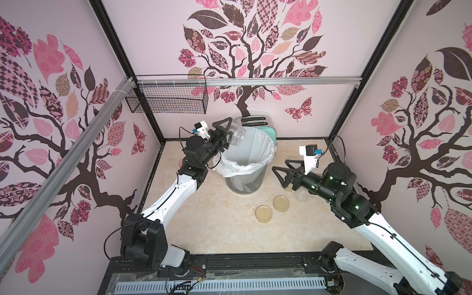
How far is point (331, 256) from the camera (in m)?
0.644
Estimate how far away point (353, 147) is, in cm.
107.6
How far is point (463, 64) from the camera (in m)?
0.540
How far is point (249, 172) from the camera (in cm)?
75.6
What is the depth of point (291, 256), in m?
0.790
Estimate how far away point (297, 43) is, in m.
0.829
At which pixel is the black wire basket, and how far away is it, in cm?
(163, 94), 96.2 cm
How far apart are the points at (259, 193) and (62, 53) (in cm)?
95.2
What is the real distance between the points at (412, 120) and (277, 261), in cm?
79.1
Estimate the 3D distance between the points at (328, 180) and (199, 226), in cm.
65.6
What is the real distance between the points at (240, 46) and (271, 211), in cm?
81.0
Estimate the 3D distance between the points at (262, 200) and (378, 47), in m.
0.912
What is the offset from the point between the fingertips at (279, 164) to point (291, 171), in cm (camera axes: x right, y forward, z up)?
1.7, -10.0, -1.6
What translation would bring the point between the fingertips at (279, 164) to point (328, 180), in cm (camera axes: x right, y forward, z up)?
10.1, -15.5, -3.5
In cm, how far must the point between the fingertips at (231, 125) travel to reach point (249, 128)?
19.0
